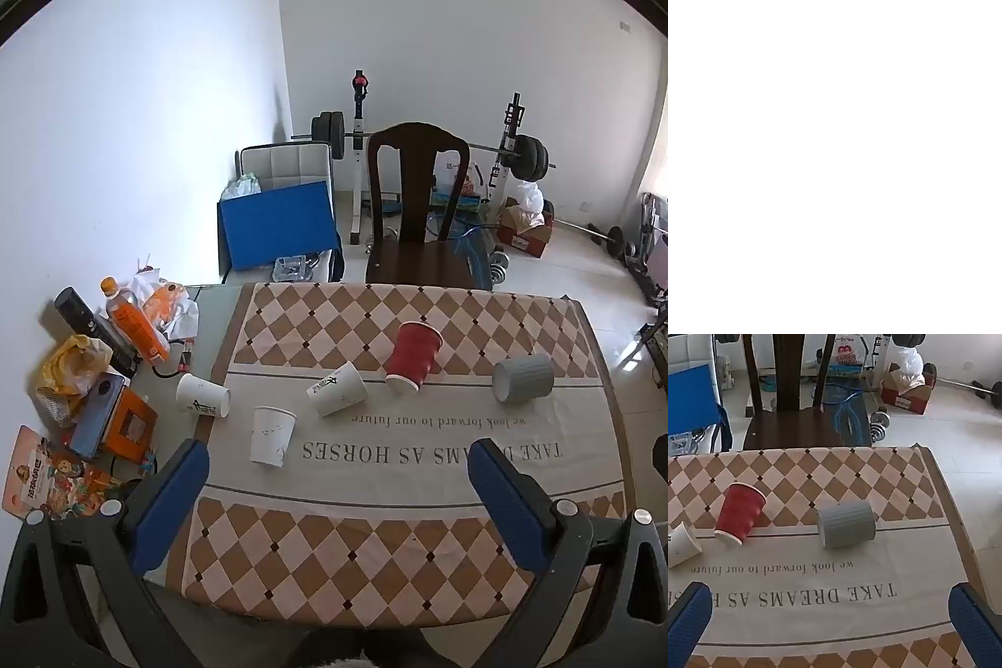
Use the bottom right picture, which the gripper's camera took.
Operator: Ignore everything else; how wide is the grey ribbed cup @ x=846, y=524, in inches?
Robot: 4.4 inches
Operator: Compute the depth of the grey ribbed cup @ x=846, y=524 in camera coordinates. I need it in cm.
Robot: 53.7 centimetres
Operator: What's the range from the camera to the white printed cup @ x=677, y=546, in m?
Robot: 0.491 metres
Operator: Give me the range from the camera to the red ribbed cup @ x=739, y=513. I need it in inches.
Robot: 21.3 inches
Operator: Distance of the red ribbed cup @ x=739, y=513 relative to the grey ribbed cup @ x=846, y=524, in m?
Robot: 0.211 metres
